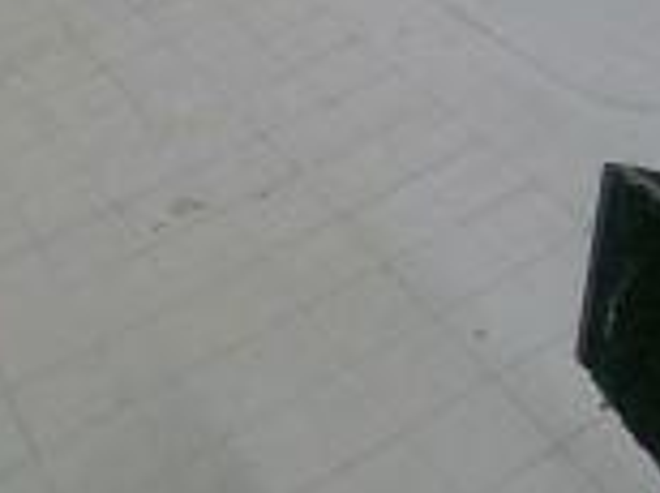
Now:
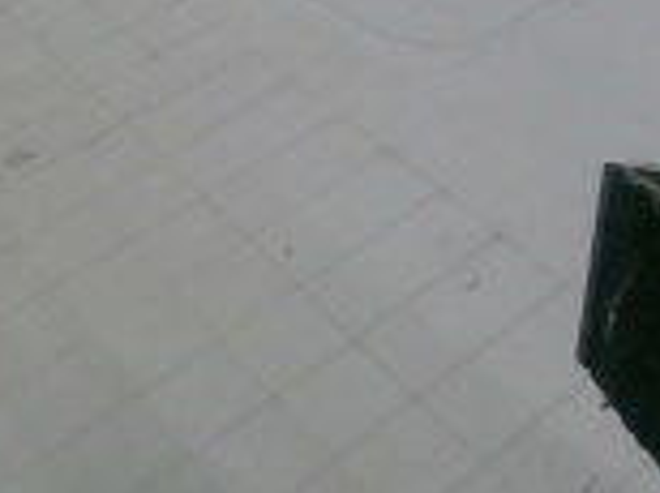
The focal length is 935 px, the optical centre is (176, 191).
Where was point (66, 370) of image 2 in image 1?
[237, 449]
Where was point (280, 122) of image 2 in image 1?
[469, 184]
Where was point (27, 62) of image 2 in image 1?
[194, 100]
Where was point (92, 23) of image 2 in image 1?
[262, 61]
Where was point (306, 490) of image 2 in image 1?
out of view
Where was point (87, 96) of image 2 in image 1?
[258, 142]
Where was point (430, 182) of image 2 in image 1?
hidden
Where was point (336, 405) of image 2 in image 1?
out of view
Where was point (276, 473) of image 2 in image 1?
out of view
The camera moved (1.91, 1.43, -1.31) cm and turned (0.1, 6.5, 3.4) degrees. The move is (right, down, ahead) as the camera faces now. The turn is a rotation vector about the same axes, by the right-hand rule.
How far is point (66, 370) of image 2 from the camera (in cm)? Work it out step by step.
In image 1: (237, 449)
Lens distortion: small
With the camera's turn undone = (237, 449) rotated by (-0.1, -6.5, -3.4) degrees = (146, 449)
Shift in x = 146 - 66 = 80 px
Pixels from centre = 146 - 176 = -30 px
Depth = (focal length * move right - pixels from centre * move ahead) / shift = (935 * 1.91 - (-30) * (-1.31)) / 80 = (1785.85 - 39.3) / 80 = 1746.55 / 80 = 21.8 cm
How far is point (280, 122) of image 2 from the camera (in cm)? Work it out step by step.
In image 1: (469, 184)
Lens distortion: small
With the camera's turn undone = (469, 184) rotated by (-0.1, -6.5, -3.4) degrees = (355, 172)
Shift in x = 355 - 280 = 75 px
Pixels from centre = 355 - 176 = 179 px
Depth = (focal length * move right - pixels from centre * move ahead) / shift = (935 * 1.91 - 179 * (-1.31)) / 75 = (1785.85 - (-234.49)) / 75 = 2020.34 / 75 = 26.9 cm
